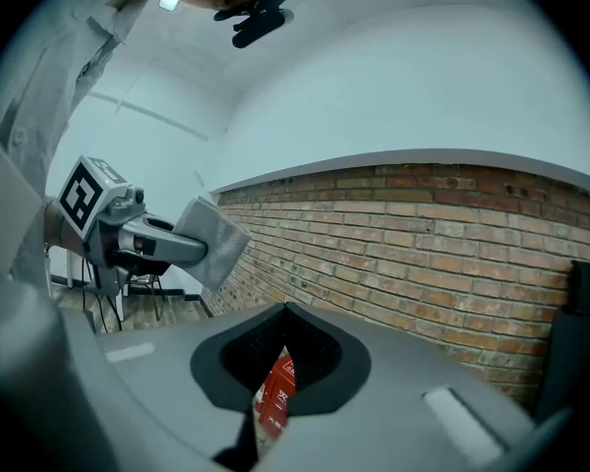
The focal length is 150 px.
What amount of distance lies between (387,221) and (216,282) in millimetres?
602

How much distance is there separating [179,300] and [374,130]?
7.875ft

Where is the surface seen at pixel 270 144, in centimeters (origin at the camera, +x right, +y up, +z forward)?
(-15.8, 62.1, 89.6)

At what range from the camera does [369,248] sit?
56.8 cm

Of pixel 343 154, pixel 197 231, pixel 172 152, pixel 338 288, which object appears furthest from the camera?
pixel 172 152

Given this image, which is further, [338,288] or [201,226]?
[338,288]

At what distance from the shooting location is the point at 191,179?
58.87 inches

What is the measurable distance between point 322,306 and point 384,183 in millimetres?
610

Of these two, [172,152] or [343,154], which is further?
[172,152]

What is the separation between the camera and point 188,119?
1311mm

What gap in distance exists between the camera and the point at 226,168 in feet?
4.43

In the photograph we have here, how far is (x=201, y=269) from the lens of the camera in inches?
6.68

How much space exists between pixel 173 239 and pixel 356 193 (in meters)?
0.68

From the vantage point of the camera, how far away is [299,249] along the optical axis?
79.4cm

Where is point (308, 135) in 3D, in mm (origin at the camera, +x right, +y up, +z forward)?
(74, 527, 687)

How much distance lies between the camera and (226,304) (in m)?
1.20

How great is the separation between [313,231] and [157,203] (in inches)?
68.13

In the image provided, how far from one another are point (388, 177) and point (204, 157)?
1997 millimetres

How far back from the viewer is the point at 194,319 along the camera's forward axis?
1295 millimetres

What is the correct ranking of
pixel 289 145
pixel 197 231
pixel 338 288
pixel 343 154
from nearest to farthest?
1. pixel 197 231
2. pixel 343 154
3. pixel 338 288
4. pixel 289 145

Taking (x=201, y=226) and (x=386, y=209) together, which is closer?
(x=201, y=226)

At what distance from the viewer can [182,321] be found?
118.7 centimetres

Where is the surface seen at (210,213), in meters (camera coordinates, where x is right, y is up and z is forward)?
(-0.103, 0.027, 0.165)
